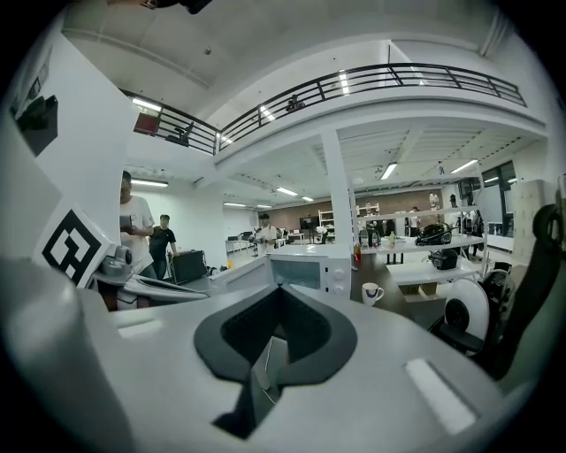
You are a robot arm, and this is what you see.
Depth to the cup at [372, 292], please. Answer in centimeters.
46.9 centimeters.

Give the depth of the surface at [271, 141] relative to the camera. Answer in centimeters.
187.1 centimeters.

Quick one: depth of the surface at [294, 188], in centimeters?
475.1 centimeters.

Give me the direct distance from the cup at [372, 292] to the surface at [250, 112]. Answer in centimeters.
325.5 centimeters.

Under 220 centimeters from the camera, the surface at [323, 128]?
Yes.

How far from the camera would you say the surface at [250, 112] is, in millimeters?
2234 millimeters.

